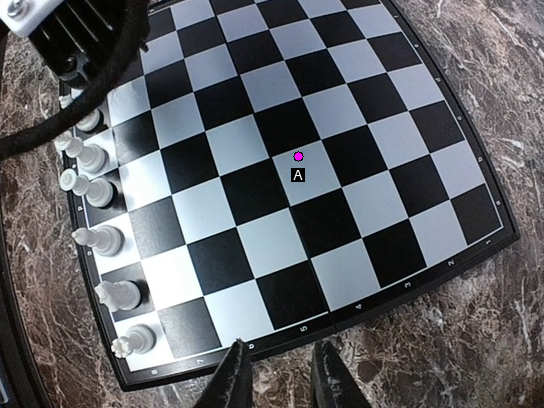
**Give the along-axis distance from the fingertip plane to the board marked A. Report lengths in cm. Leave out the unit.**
11.6

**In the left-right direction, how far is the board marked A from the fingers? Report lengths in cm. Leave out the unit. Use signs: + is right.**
1.0

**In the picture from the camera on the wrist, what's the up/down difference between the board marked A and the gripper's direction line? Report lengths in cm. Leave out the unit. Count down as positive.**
-2.7

